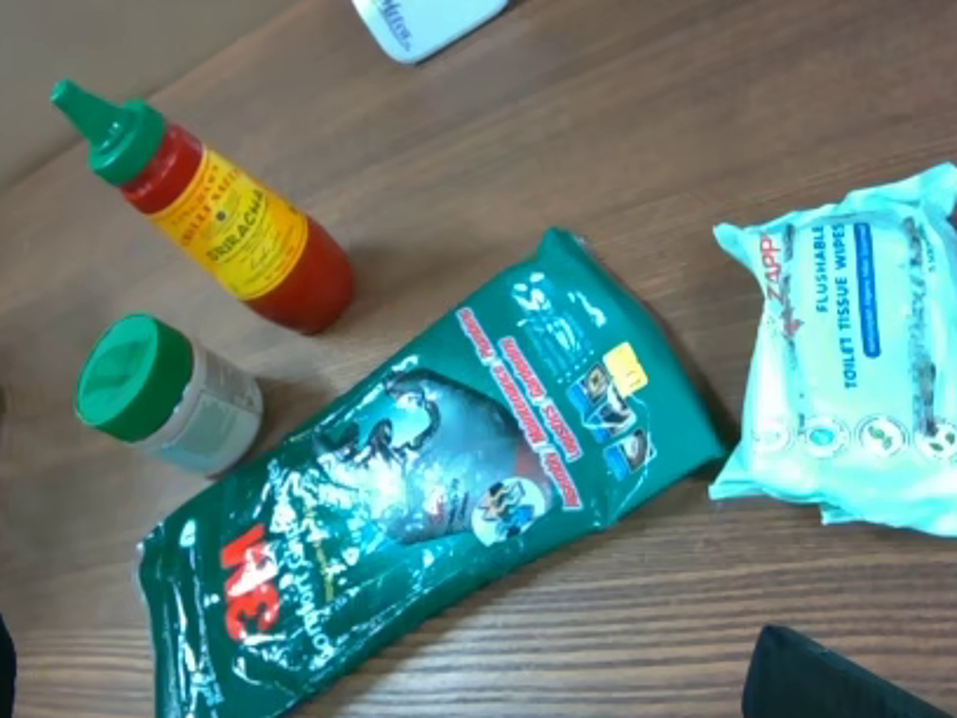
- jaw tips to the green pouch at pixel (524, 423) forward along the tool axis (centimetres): 21.3
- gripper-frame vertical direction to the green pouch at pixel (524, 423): down
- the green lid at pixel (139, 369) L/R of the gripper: left
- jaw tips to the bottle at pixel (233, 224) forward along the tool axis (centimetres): 30.0
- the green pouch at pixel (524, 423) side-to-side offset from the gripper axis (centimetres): right by 6.0
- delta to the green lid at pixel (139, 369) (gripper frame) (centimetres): left by 12.2; down by 8.0; forward by 27.6
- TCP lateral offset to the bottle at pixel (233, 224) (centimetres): left by 7.4
